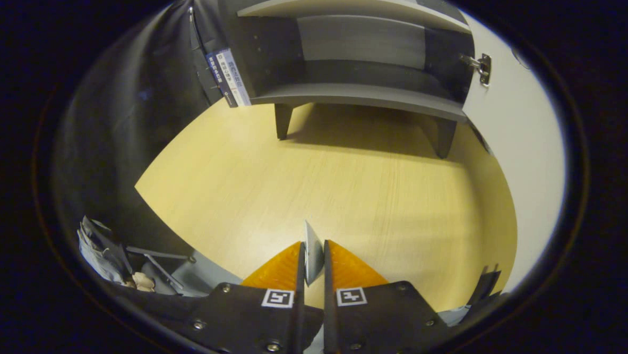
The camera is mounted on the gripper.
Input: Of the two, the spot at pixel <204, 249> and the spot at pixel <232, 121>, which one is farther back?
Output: spot at pixel <232, 121>
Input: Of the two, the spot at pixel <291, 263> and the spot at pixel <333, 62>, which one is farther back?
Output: spot at pixel <333, 62>
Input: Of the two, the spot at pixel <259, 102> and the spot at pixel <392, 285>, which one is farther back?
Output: spot at pixel <259, 102>
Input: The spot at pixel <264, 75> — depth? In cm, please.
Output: 23.9
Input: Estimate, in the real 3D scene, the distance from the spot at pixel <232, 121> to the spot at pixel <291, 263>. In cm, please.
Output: 44.8
